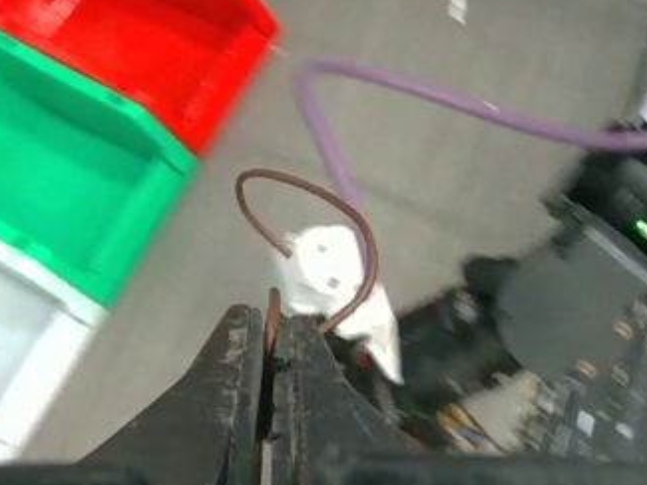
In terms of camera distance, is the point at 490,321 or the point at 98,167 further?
the point at 98,167

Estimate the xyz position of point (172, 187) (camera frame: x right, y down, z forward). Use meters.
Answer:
(-0.106, -0.038, 0.596)

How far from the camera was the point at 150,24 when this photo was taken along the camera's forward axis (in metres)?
0.660

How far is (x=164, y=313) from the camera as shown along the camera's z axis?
603 millimetres

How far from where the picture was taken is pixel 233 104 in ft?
2.129

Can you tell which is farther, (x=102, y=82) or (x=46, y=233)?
(x=46, y=233)

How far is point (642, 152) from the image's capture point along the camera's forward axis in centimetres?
40.4

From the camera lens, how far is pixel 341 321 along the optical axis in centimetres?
38.5

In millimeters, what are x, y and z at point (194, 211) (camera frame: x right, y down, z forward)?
(-95, -23, 625)

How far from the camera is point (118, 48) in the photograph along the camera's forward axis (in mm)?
652

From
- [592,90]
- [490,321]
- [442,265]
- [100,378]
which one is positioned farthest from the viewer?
[592,90]

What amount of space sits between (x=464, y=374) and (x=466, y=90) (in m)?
0.296

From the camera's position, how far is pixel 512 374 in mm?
443

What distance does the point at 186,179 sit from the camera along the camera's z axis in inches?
23.73

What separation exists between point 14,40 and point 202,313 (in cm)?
22.6

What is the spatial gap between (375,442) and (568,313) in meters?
0.315

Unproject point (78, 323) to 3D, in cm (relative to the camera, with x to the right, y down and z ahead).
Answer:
(-16.1, 5.3, 56.0)

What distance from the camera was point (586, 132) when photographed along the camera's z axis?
0.664 meters

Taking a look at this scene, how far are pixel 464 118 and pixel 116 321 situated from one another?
30.0 cm

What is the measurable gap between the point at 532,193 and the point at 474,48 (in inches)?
4.90

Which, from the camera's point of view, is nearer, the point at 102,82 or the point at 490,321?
the point at 490,321

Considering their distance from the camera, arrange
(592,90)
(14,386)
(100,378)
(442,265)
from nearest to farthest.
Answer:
(14,386) → (100,378) → (442,265) → (592,90)

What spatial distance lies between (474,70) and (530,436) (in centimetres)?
27.6
